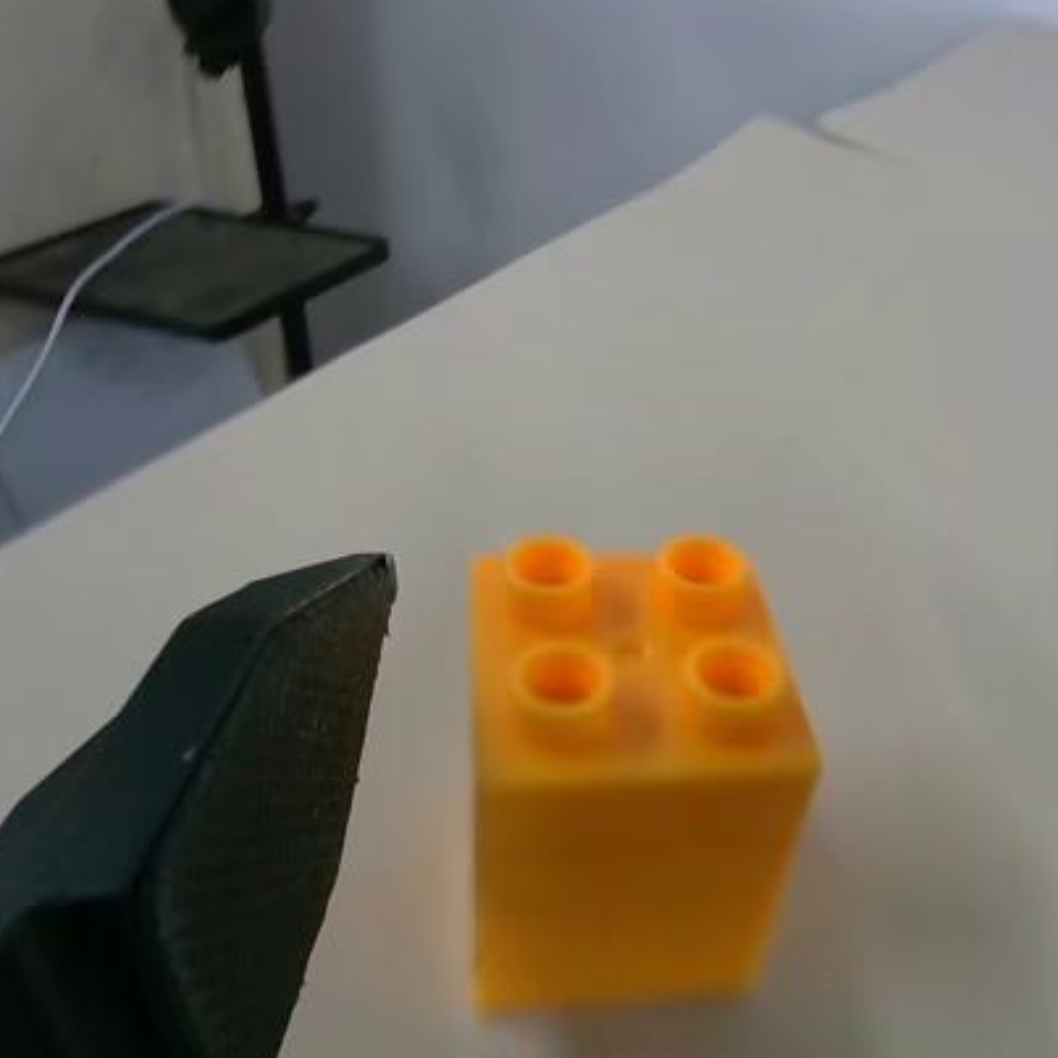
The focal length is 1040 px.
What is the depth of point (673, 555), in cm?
11.8
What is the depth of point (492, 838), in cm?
10.0
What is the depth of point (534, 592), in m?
0.110
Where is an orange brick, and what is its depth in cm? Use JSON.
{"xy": [636, 775], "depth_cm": 9.8}
